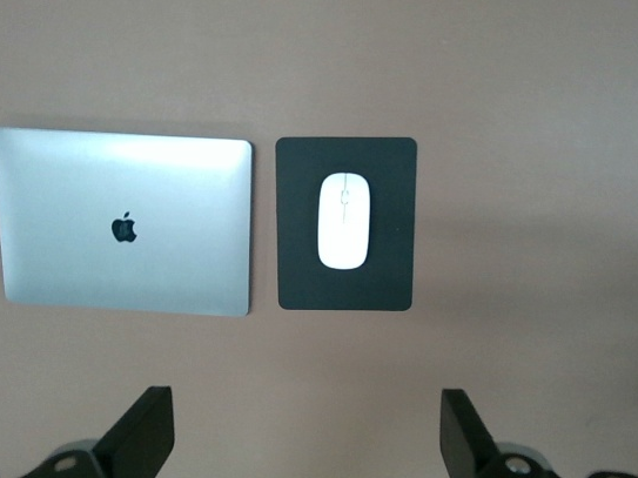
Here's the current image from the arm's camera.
distance from the laptop seen at (x=118, y=220) to the mouse seen at (x=346, y=190) (inches) = 10.8
length of the mouse (inches) = 4.4
distance from camera to the mouse (inches) = 20.6
the mouse width estimate (inches) = 2.3
